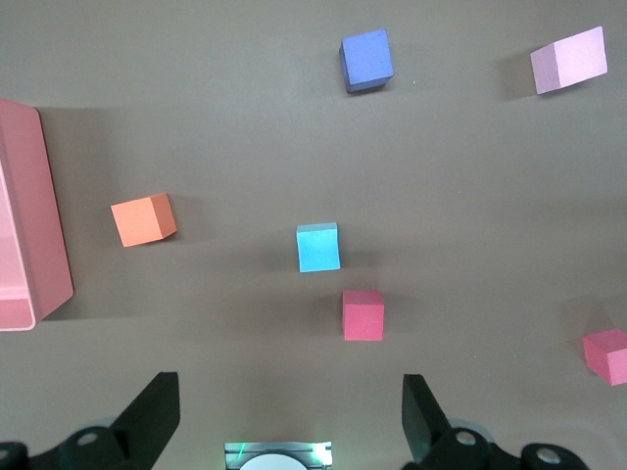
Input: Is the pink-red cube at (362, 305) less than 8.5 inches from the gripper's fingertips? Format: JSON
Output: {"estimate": false}
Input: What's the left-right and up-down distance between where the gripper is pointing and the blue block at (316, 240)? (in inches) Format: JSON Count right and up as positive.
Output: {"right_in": 0.4, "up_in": 1.1}
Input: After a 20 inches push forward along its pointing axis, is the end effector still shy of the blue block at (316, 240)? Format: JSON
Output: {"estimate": false}
